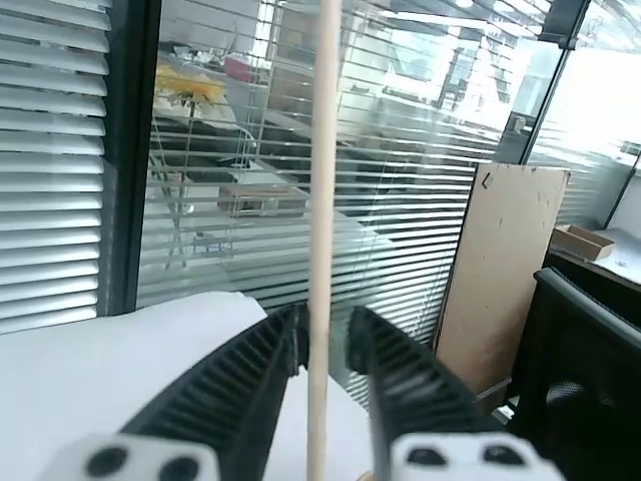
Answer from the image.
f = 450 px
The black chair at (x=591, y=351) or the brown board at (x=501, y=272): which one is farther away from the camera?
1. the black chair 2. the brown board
2
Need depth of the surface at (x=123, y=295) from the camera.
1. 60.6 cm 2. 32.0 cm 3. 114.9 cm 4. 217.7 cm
1
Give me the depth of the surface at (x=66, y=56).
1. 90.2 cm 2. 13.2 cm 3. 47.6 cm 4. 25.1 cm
3
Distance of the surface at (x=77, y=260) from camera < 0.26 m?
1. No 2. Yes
1
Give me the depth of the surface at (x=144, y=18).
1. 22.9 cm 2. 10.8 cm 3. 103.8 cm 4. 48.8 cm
4
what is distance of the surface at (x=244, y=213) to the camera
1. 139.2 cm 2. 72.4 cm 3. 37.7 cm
2
